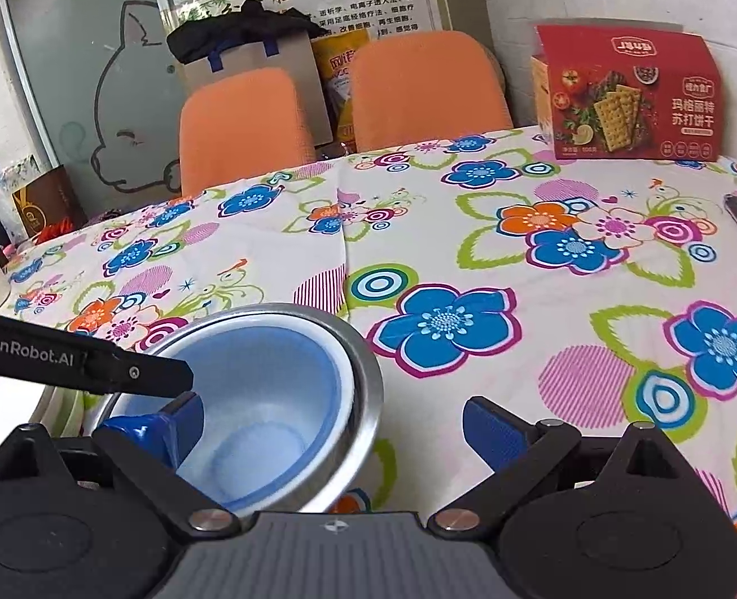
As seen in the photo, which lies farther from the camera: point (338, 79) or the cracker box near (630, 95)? It's point (338, 79).
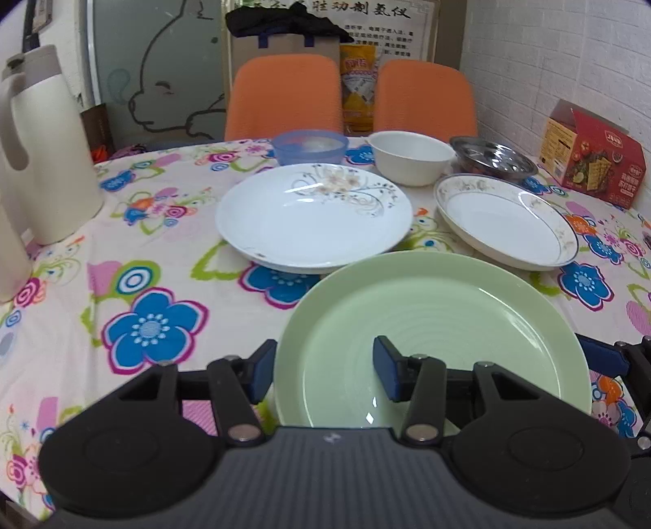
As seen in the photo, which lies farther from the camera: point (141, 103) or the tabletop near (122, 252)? It's point (141, 103).
